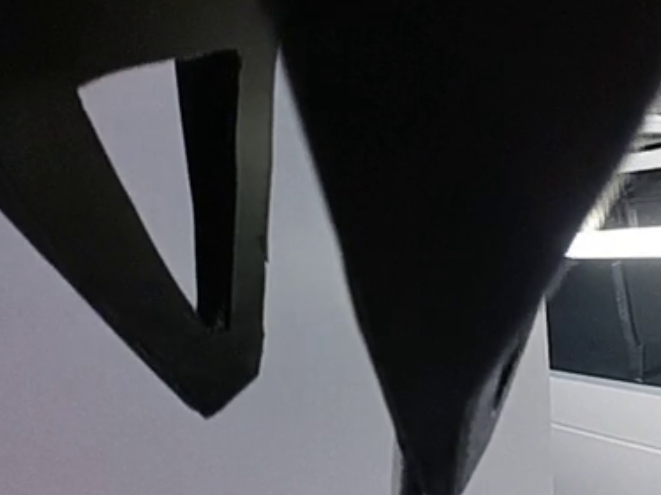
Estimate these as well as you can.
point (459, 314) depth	44mm.
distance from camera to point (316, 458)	640mm.
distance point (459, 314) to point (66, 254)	51mm.
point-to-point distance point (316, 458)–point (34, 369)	312mm.
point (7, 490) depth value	493mm.
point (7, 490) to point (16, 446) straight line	46mm.
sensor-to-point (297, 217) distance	636mm.
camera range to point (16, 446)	500mm.
